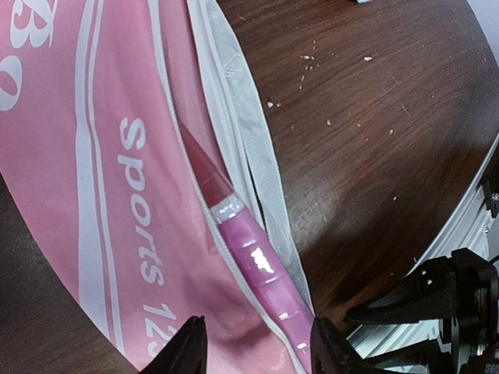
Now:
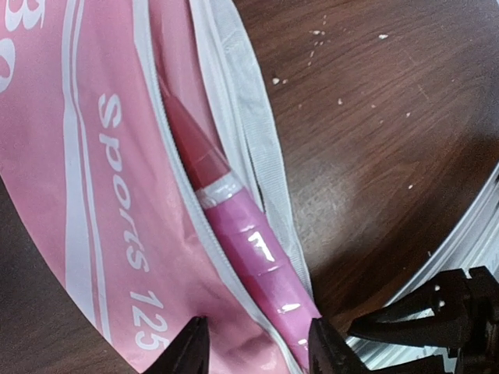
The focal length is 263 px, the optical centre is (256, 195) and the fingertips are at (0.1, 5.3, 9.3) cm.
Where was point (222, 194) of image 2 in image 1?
[226, 213]
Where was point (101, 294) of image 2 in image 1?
[115, 308]
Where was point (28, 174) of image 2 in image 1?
[39, 192]
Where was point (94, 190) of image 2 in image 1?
[108, 208]
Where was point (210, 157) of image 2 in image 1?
[214, 179]
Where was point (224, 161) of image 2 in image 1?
[228, 183]
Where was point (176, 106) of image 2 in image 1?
[183, 130]
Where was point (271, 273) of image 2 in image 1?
[272, 283]
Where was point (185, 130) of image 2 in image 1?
[192, 154]
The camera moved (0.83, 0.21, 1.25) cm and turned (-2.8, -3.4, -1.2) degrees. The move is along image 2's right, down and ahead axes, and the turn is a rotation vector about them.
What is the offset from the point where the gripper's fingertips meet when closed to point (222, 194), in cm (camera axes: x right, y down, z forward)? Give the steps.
Same point in image 1: (226, 213)
Lens distortion: small
Without the rotation = (226, 213) rotated by (2.8, 3.4, 1.2) degrees = (242, 200)
Disparity in x = 242 - 222 = 20 px
Pixels from centre = 242 - 256 = -14 px
Depth = (focal length · move right - pixels from centre · move ahead) / disparity = (263 · 0.83 - (-14) · 1.25) / 20 = (218.29 - (-17.5)) / 20 = 235.79 / 20 = 11.8 cm
Right of the camera = (x - centre x) · depth / focal length = (222 - 256) · 11.8 / 263 = -1.5 cm
Down from the camera = (y - centre y) · depth / focal length = (194 - 195) · 11.8 / 263 = 0.0 cm
Offset = (right, down, depth) - fingertips = (-1.5, 0.0, 11.8) - (0.1, 5.3, 9.3) = (-1.6, -5.3, 2.5) cm
Would closing now pinch that exact spot? no
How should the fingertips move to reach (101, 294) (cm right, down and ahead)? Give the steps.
Same point in image 1: (115, 308)
Lens distortion: large, but it has little effect on this depth
Without the rotation = (115, 308) rotated by (2.8, 3.4, 1.2) degrees = (135, 287)
Disparity in x = 135 - 101 = 34 px
Pixels from centre = 135 - 256 = -121 px
Depth = (focal length · move right - pixels from centre · move ahead) / disparity = (263 · 0.83 - (-121) · 1.25) / 34 = (218.29 - (-151.25)) / 34 = 369.54 / 34 = 10.9 cm
Right of the camera ≈ -7.7 cm
Down from the camera ≈ 4.9 cm
Offset = (right, down, depth) - fingertips = (-7.7, 4.9, 10.9) - (0.1, 5.3, 9.3) = (-7.8, -0.4, 1.6) cm
Would closing now pinch that exact spot? no
